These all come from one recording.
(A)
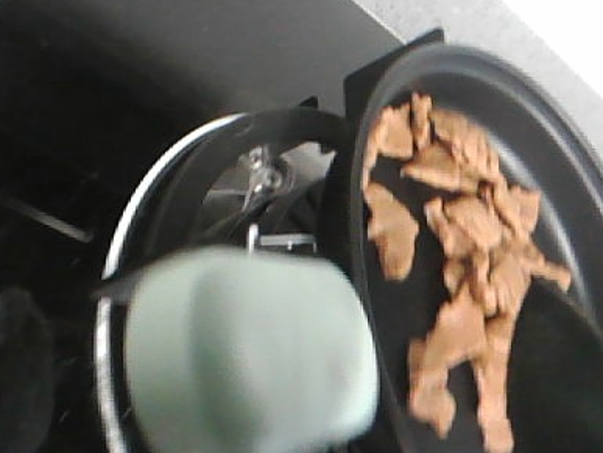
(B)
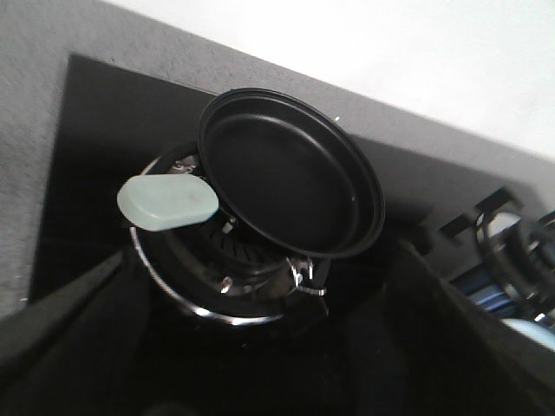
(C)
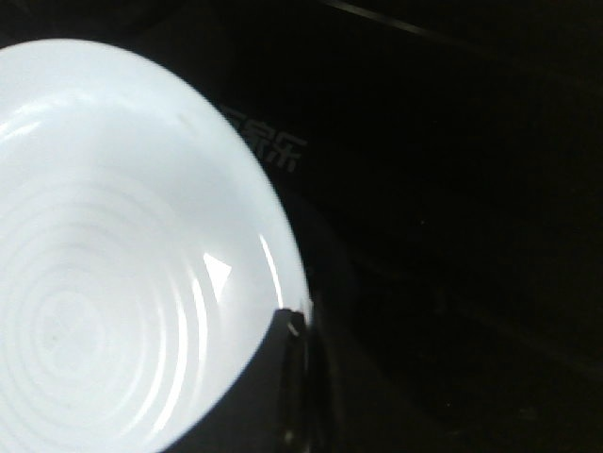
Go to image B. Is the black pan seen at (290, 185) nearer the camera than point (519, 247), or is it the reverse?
The black pan seen at (290, 185)
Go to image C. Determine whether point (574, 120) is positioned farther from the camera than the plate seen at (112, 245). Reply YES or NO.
YES
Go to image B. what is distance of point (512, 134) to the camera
About 80.4 cm
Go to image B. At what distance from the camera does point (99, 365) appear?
About 8.5 cm
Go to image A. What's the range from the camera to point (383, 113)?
About 24.3 cm
